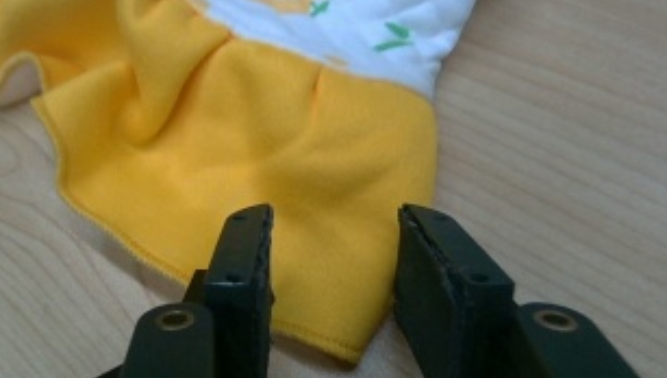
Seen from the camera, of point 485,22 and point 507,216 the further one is point 485,22.
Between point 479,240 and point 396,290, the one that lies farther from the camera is point 479,240.
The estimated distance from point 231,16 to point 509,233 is 98 millimetres.
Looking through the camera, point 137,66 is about 130 millimetres away.
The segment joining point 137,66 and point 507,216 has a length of 109 millimetres.
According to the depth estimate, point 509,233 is 126 millimetres from the camera.
